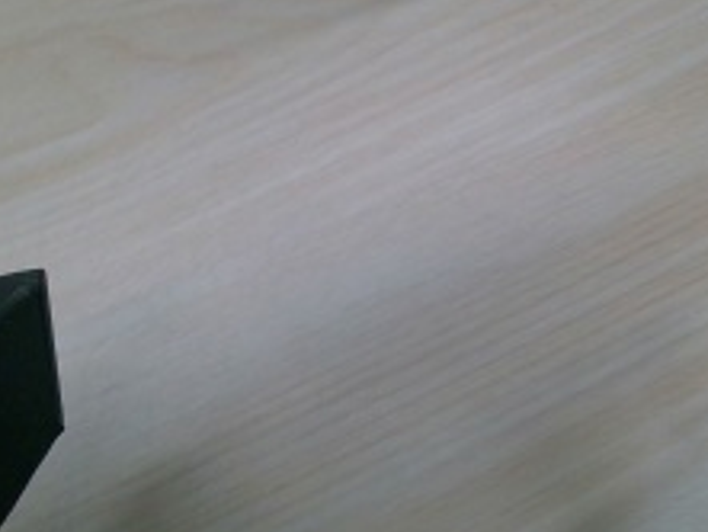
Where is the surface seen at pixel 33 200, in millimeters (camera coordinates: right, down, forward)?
(-79, -16, 169)

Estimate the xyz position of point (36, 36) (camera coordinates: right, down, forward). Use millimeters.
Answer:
(-87, -63, 188)

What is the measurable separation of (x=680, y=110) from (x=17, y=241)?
6.87 inches

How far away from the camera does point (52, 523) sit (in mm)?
141

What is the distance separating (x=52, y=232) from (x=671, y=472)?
152mm

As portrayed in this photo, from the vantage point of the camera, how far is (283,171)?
0.578 feet

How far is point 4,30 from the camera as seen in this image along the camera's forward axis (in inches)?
7.39

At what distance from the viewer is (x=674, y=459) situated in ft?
0.506

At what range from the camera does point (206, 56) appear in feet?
0.616

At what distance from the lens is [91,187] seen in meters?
0.172

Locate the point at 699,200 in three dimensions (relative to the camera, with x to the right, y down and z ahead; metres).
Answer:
(0.088, -0.017, 0.179)

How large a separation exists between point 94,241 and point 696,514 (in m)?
0.149

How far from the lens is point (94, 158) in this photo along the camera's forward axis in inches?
6.87

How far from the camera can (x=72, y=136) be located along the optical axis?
17.7cm

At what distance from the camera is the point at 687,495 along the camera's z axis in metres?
0.152
